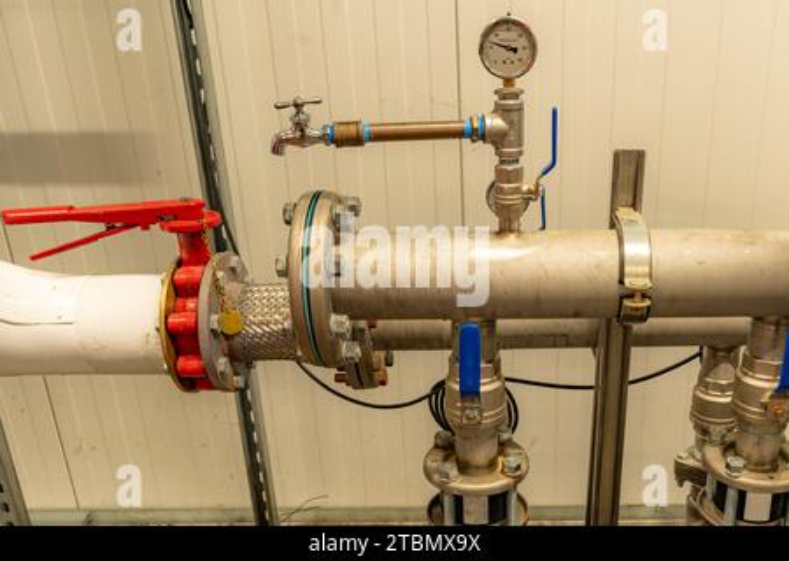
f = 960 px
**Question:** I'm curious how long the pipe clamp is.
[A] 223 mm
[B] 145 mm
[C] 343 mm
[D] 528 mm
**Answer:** B

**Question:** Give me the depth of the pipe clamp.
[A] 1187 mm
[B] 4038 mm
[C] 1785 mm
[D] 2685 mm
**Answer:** A

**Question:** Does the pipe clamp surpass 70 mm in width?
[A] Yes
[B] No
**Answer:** B

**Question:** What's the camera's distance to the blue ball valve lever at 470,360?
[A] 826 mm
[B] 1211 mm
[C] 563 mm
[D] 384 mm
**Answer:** B

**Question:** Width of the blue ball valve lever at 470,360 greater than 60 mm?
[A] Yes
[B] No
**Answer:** B

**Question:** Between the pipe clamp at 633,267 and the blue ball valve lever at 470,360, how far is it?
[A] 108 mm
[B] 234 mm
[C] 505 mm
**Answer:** B

